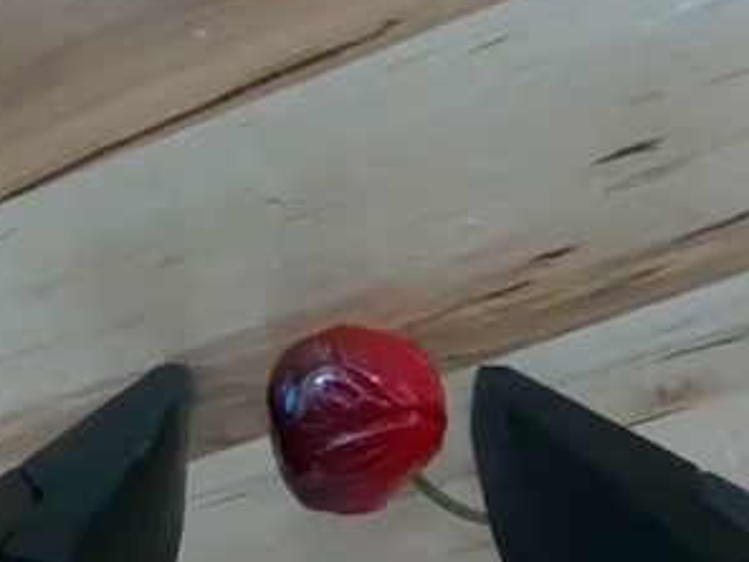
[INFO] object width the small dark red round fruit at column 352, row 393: 2 centimeters
